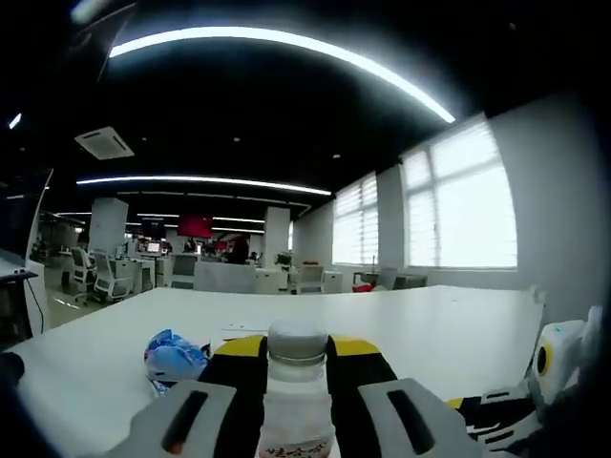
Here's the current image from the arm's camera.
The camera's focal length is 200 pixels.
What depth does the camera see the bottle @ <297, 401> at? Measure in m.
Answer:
0.2 m
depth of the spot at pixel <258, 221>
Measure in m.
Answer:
5.4 m
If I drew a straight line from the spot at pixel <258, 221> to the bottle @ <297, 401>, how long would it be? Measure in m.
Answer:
5.4 m
